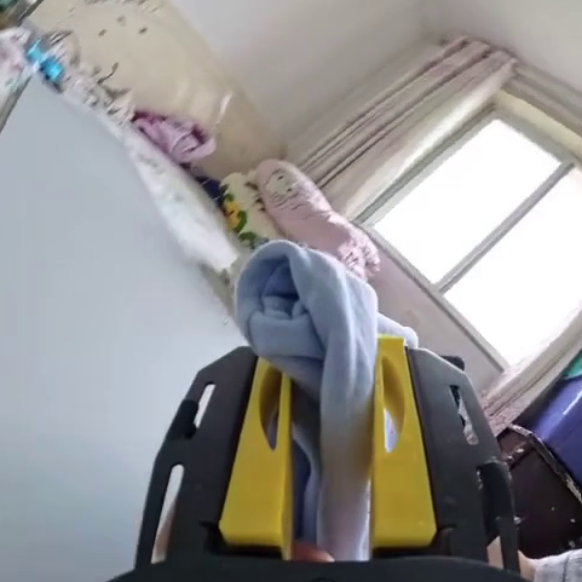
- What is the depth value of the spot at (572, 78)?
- About 174.0 centimetres.
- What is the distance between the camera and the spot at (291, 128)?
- About 270.5 centimetres.
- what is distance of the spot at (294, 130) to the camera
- About 273.0 centimetres.
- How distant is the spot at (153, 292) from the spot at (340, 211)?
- About 197.4 centimetres.
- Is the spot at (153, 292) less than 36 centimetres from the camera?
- No.
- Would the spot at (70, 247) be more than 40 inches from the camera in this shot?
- No.
